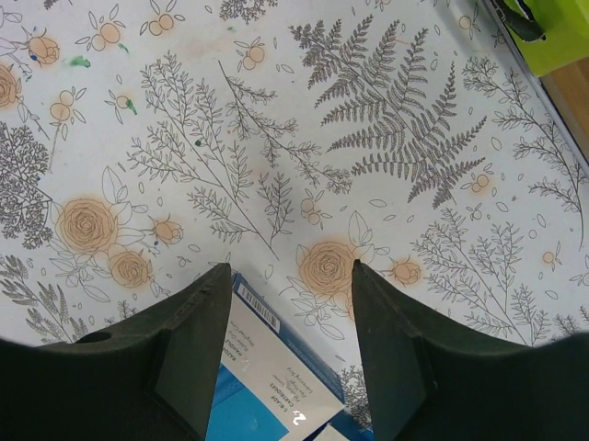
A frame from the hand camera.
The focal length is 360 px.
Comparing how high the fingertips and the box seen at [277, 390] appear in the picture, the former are higher.
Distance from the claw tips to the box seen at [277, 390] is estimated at 125 mm.
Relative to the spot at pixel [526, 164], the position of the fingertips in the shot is lower.
